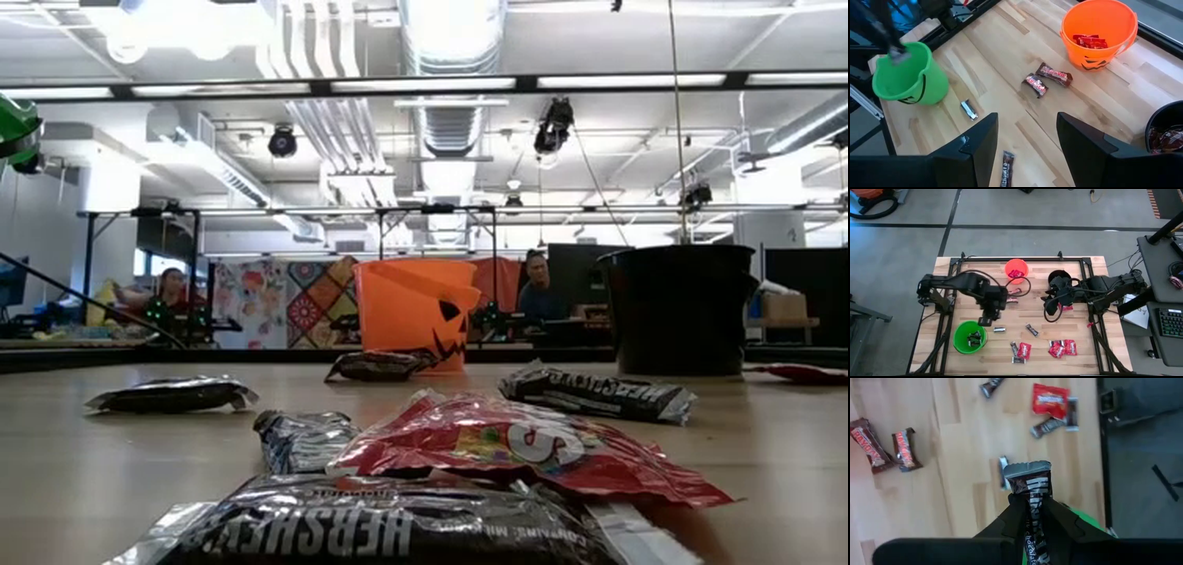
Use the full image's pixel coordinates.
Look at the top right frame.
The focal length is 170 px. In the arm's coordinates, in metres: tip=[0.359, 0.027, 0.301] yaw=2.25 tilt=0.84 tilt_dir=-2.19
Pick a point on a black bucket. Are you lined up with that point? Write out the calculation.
Black bucket: pixel (1167, 129)
Where the gripper would land, going straight down: (1061, 157)
Error right in the image ≈ 0.200 m
Error up in the image ≈ 0.041 m
Image right, in the arm's axes = (cos(yaw), sin(yaw)) = (cos(2.25), sin(2.25)) = (-0.628, 0.778)
Image up, in the arm's axes = (-sin(yaw), cos(yaw)) = (-0.778, -0.628)
Move = error right · image right + error up · image up = 0.200 · (-0.628, 0.778) + 0.041 · (-0.778, -0.628) = (-0.157, 0.130) m
New position = tip + move = (0.359, 0.027) + (-0.157, 0.130) = (0.202, 0.157) m
Length of the move = √((-0.157)² + 0.130²) = 0.204 m
Lined up (within 0.02 m)? 0.204 ≥ 0.02, so no
